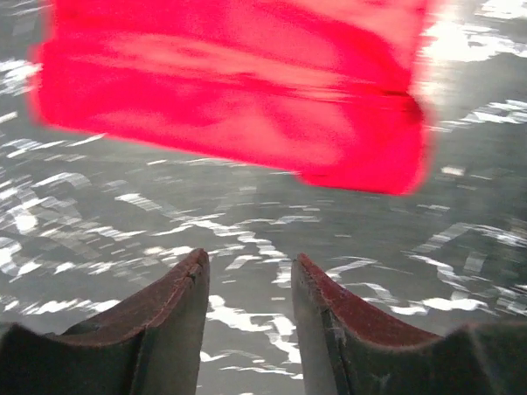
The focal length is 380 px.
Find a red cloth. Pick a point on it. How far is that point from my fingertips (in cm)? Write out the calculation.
Where the fingertips would meet: at (248, 258), depth: about 14.9 cm
Red cloth: at (260, 82), depth: about 24.2 cm
Forward = object depth - fingertip depth = 24.2 - 14.9 = 9.3 cm
Right of the fingertips: about 0.6 cm
Down from the fingertips: about -10.1 cm
Distance = sqrt(forward^2 + right^2 + down^2) = sqrt(9.3^2 + 0.6^2 + (-10.1)^2) = 13.7 cm
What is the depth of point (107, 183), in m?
0.282
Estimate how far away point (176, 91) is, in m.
0.251
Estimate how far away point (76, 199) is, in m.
0.291
